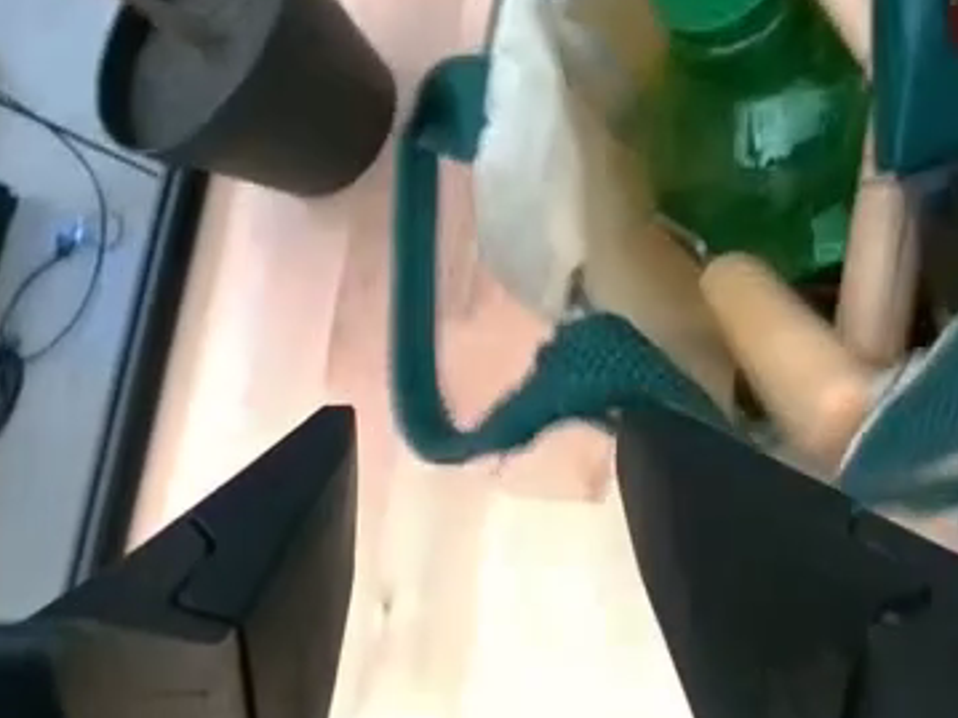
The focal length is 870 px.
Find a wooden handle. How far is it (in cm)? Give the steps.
Position in the image: (809, 380)
Edge pixels: (752, 384), (824, 320)
Size in the image = sqrt((824 - 752)**2 + (384 - 320)**2) = 96 px
True size ~ 2.0 cm
Depth = focal length * true size / size in the image = 870 * 2.0 / 96 = 18.1 cm
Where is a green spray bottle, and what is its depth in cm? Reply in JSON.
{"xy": [751, 124], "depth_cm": 21.2}
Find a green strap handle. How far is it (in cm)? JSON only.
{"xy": [601, 369], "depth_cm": 15.2}
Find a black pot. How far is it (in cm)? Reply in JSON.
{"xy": [265, 108], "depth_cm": 35.0}
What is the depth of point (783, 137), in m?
0.208
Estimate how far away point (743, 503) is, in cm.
7.6
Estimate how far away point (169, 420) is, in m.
0.439
